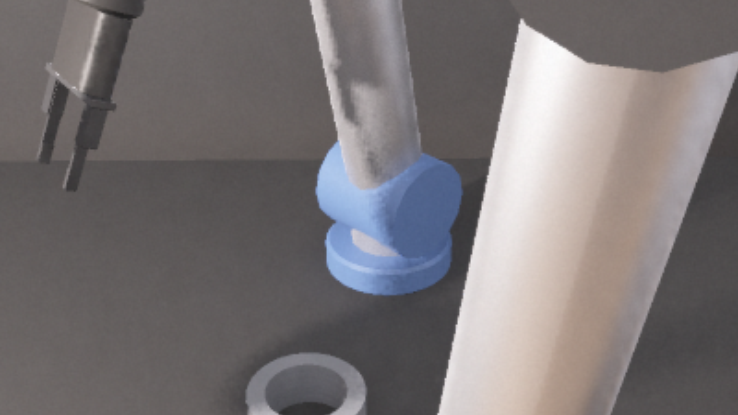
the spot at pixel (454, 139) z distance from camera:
147 cm
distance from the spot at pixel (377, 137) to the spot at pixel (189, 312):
28 cm
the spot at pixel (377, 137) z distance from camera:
99 cm
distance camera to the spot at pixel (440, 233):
109 cm
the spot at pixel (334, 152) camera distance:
108 cm
